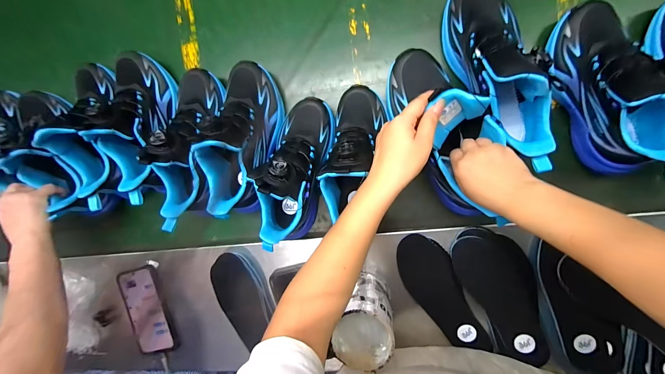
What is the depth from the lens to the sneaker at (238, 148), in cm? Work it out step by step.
Edge pixels: (260, 65), (213, 216)
Actual size across the view ≈ 22.9 cm
Size in pixels = √((260 − 213)² + (216 − 65)²) = 158 px
Focal length ≈ 280 px
Distance = focal length × actual size ÷ size in pixels = 280 × 22.9 ÷ 158 = 40.6 cm
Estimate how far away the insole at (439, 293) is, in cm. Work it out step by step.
Edge pixels: (410, 233), (465, 347)
Actual size across the view ≈ 19.5 cm
Size in pixels = √((465 − 410)² + (347 − 233)²) = 127 px
Distance = focal length × actual size ÷ size in pixels = 280 × 19.5 ÷ 127 = 43.0 cm
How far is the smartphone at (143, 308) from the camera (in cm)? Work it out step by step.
Edge pixels: (133, 268), (161, 351)
Actual size across the view ≈ 16.0 cm
Size in pixels = √((161 − 133)² + (351 − 268)²) = 88 px
Distance = focal length × actual size ÷ size in pixels = 280 × 16.0 ÷ 88 = 50.9 cm
